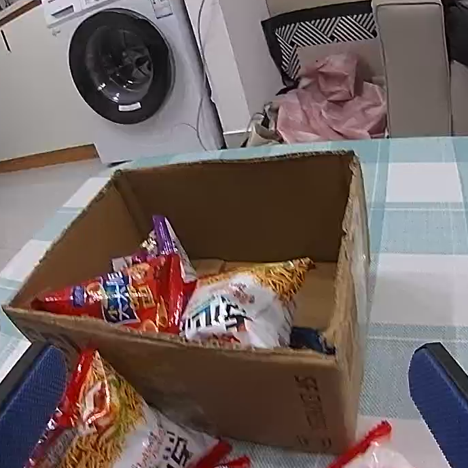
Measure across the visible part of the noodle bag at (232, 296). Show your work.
Real span ≈ 5.5 cm
Endpoints: (194, 292), (292, 304)
Apparent span = √((292 − 194)² + (304 − 292)²) = 99 px
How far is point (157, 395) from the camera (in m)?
0.224
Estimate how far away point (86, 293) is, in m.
0.234
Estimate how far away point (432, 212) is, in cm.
37.1
